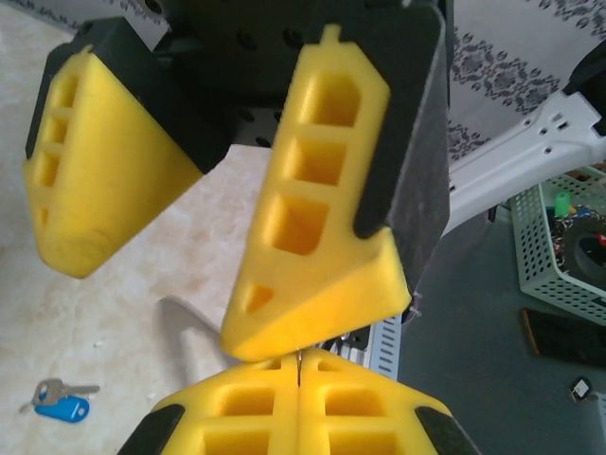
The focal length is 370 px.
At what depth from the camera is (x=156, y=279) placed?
44.7cm

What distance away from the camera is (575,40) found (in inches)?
20.57

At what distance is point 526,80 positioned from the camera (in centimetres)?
57.5

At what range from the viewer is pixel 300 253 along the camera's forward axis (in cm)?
7.6

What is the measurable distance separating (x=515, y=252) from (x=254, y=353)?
0.729 metres

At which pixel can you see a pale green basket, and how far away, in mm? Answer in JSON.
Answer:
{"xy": [554, 242], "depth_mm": 625}

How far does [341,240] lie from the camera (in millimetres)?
63

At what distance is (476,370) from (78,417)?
1.610 ft

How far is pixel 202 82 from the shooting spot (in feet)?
0.445

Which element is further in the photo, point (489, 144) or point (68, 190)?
point (489, 144)

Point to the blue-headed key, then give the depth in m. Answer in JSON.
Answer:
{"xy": [61, 409], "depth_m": 0.347}

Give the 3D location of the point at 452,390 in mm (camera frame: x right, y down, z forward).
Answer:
(207, 212, 492)

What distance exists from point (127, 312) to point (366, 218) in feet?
1.376

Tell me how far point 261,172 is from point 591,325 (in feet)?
2.000

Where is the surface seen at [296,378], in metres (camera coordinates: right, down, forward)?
(0.000, 0.030, 0.074)

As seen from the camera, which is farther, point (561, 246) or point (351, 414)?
point (561, 246)

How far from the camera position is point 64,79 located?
11.1cm

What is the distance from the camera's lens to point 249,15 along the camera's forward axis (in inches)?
3.89
